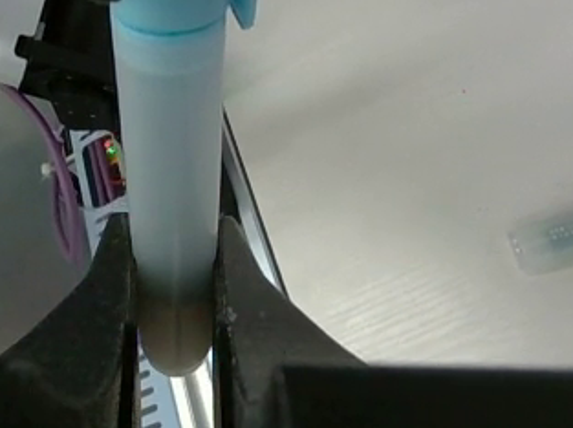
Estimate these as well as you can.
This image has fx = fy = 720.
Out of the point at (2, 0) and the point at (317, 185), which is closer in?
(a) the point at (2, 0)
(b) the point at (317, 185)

(a) the point at (2, 0)

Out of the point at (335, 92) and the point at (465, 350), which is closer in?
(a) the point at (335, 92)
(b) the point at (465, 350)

(b) the point at (465, 350)

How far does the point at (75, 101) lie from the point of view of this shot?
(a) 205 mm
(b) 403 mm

(b) 403 mm

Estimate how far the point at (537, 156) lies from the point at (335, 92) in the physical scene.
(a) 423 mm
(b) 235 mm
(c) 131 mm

(c) 131 mm

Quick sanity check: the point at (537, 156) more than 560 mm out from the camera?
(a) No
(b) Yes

(a) No

